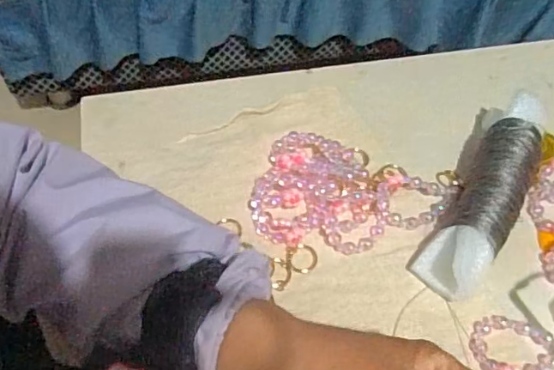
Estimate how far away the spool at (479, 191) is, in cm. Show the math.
Endpoints: (540, 102), (433, 292)
Physical size ~ 16.5 cm
Size in the image = sqrt((540 - 433)**2 + (292 - 102)**2) = 218 px
Focal length ~ 520 px
Distance from the camera = focal length * physical size / size in the image = 520 * 16.5 / 218 = 39.4 cm
